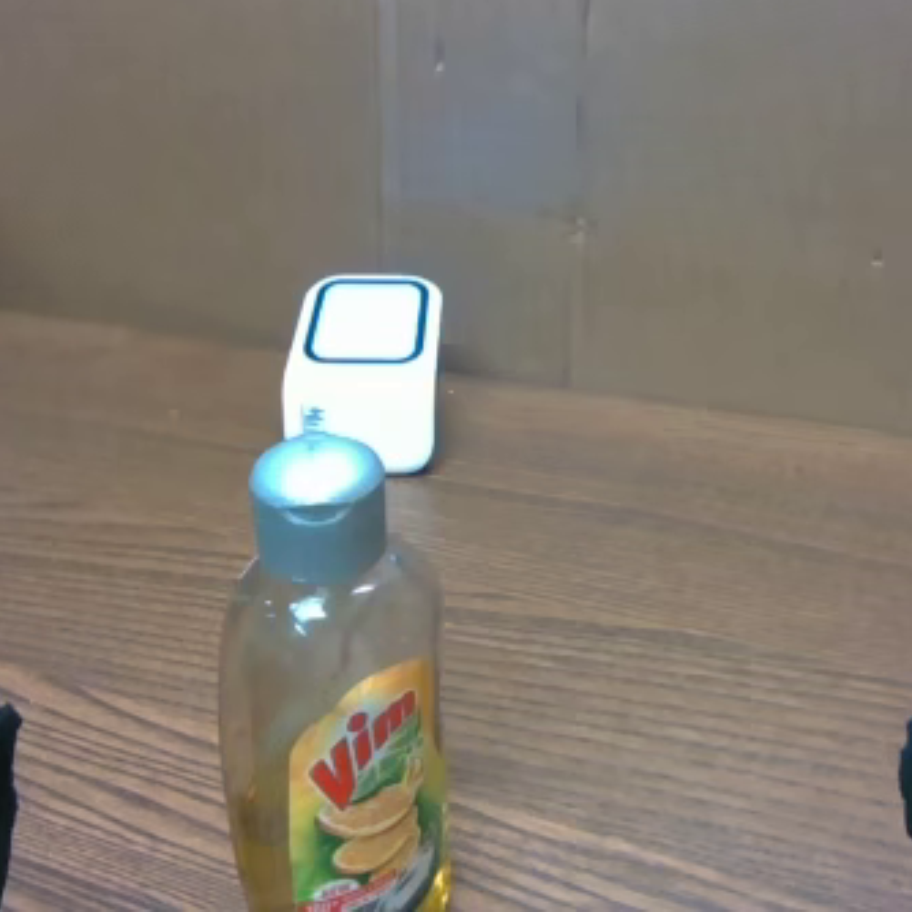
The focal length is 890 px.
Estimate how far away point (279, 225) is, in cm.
69.4
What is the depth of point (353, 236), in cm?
67.4
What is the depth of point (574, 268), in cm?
62.4
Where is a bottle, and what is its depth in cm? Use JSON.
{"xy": [334, 763], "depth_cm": 22.0}
